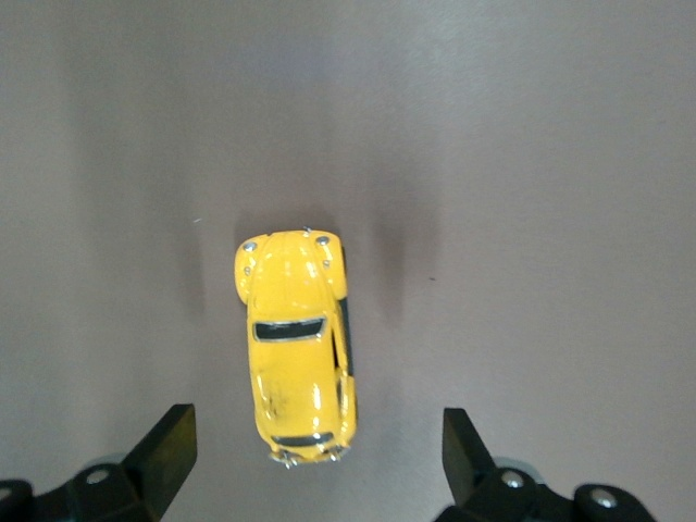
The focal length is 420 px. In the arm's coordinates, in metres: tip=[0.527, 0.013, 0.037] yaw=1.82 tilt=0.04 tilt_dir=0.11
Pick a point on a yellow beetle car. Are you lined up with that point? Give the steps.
Yellow beetle car: at (290, 283)
Spot straight below the gripper: (324, 403)
Error right in the picture ≈ -0.013 m
Error up in the picture ≈ 0.050 m
Picture right, in the arm's axes = (cos(yaw), sin(yaw)) = (cos(1.82), sin(1.82)) = (-0.247, 0.969)
Picture up, in the arm's axes = (-sin(yaw), cos(yaw)) = (-0.969, -0.247)
Move = error right × picture right + error up × picture up = -0.013 × (-0.247, 0.969) + 0.050 × (-0.969, -0.247) = (-0.045, -0.025) m
New position = tip + move = (0.527, 0.013) + (-0.045, -0.025) = (0.482, -0.012) m
Distance to move = √((-0.045)² + (-0.025)²) = 0.051 m
Lined up (within 0.02 m)? 0.051 ≥ 0.02, so no
